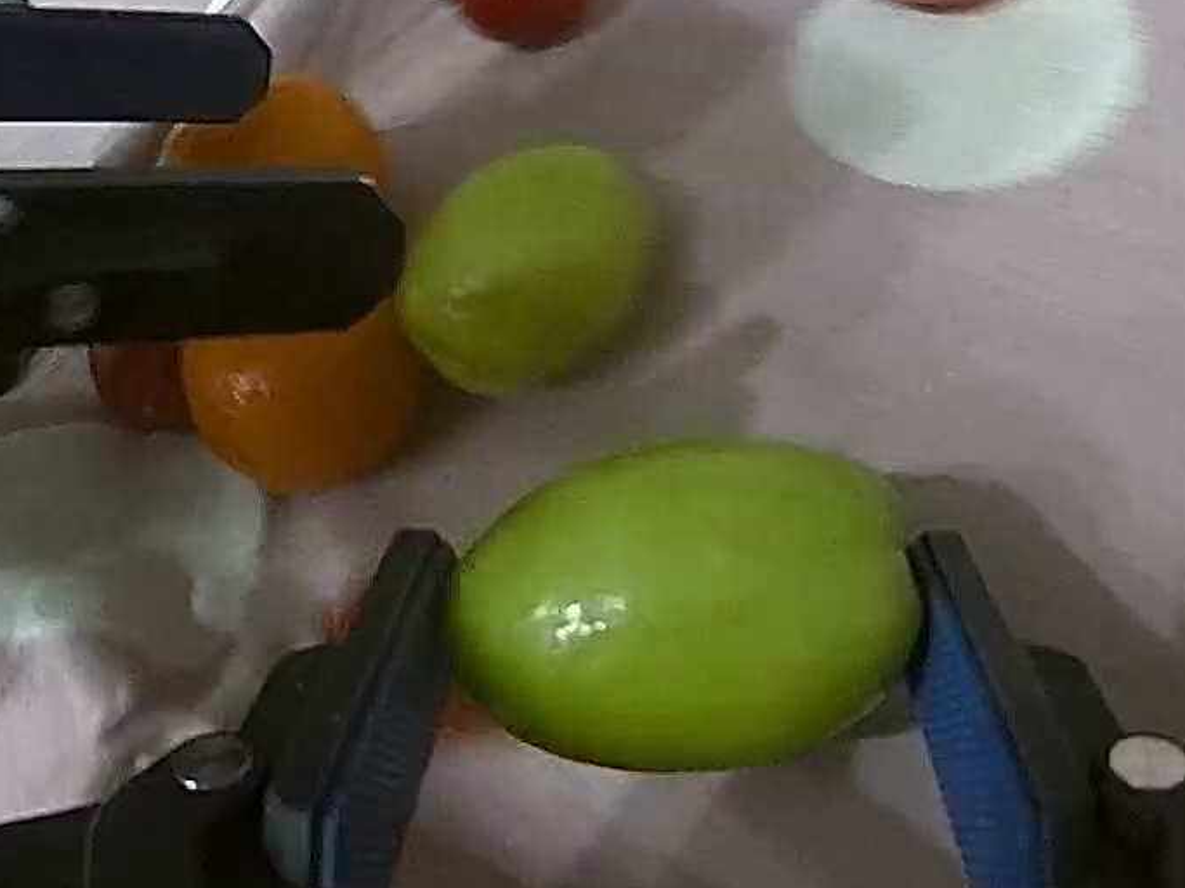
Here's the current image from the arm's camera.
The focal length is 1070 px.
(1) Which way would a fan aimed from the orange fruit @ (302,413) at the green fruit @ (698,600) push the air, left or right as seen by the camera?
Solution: Right
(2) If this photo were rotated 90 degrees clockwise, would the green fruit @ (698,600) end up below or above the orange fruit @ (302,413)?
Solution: Below
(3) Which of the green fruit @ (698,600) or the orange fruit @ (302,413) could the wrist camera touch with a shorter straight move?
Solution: The green fruit
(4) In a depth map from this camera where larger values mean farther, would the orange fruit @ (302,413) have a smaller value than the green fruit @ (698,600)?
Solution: No
